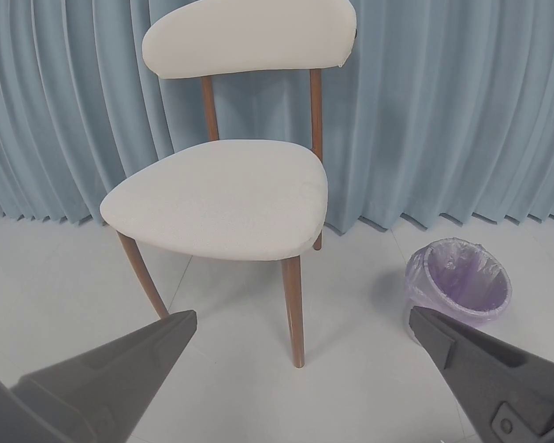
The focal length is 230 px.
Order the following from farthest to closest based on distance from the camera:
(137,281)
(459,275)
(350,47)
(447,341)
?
(137,281), (459,275), (350,47), (447,341)

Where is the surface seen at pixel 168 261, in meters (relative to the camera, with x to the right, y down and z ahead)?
(-0.414, 0.157, 0.837)

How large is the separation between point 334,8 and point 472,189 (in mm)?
866

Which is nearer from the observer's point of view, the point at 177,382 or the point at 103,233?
the point at 177,382

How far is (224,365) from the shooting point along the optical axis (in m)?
0.552

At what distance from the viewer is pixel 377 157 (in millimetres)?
730

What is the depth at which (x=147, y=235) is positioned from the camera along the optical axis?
0.304m

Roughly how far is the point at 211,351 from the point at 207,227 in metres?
0.464

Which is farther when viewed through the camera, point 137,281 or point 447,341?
point 137,281

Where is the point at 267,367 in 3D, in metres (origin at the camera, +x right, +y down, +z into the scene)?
(-0.030, 0.378, 0.542)

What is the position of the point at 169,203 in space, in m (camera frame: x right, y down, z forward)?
(-0.168, -0.026, 0.343)

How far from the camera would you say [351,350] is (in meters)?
0.551

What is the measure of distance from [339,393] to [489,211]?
39.81 inches

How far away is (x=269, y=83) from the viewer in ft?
1.900

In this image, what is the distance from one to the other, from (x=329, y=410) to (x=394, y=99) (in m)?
0.858

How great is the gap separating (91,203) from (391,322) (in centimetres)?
121.9

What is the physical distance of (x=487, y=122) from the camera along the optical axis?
576 mm

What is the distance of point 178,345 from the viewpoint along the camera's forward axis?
0.275ft

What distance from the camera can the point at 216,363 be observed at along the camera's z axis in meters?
0.556

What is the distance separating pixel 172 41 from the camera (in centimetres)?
38.8

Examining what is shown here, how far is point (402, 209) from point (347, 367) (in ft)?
2.131

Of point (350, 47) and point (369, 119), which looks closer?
point (350, 47)

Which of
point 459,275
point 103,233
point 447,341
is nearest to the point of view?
point 447,341
